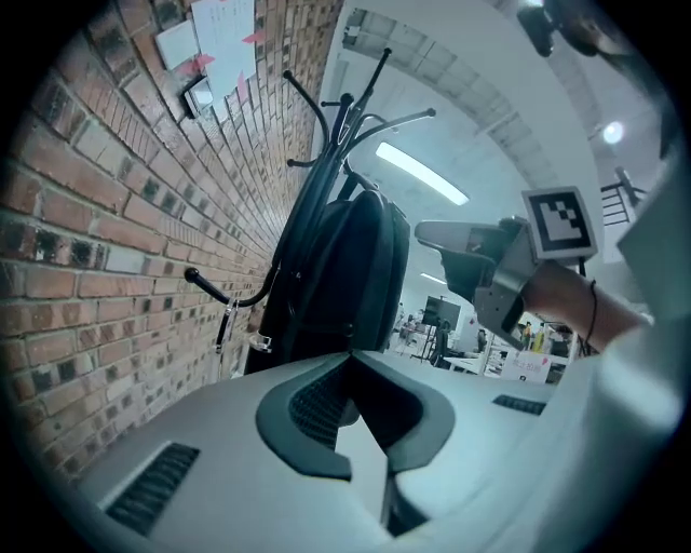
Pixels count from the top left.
For the surface at <205, 241> and the surface at <395, 143>, whose distance to the camera is larger? Format: JSON
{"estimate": "surface at <395, 143>"}

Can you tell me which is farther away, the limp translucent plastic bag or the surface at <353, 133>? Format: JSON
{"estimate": null}

need distance the surface at <219, 178> to the surface at <414, 310>
Give it in inches. Format: JSON
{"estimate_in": 173.6}

Locate the bag and estimate the distance from the camera (inches). Format: JSON
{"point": [346, 271], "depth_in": 8.8}

